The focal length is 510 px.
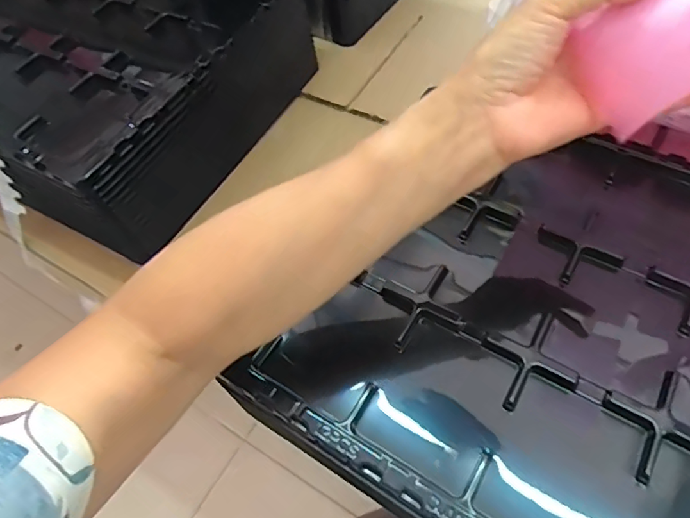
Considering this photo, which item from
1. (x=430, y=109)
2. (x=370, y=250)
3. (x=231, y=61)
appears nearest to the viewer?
(x=430, y=109)

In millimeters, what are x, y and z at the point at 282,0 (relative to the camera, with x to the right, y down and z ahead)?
(-64, -271, 518)

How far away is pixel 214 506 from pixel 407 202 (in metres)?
0.999

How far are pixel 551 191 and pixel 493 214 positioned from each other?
170mm

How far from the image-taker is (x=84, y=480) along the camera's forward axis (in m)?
0.245

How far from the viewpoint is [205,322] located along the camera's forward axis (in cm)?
29.0

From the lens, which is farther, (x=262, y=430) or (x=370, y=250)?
(x=262, y=430)

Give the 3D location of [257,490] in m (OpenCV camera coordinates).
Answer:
(-0.176, 0.471, 1.117)

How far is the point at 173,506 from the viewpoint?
1050 mm

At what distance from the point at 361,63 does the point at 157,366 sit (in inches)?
18.68

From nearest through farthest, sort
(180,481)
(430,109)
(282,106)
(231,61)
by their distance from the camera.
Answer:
(430,109)
(231,61)
(282,106)
(180,481)

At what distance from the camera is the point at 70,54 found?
0.537 meters

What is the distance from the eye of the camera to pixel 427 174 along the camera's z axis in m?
0.274

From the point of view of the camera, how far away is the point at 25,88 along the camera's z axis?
516mm

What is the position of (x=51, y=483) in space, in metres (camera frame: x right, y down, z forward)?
(-0.120, 0.091, 0.227)

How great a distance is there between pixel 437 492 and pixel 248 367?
0.143 m

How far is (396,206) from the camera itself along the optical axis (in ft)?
0.920

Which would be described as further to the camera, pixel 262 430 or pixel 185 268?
pixel 262 430

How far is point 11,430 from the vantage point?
0.230m

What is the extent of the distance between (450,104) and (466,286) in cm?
31.2

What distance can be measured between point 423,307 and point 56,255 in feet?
1.432

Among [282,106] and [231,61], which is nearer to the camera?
[231,61]

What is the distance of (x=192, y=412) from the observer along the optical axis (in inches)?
40.82
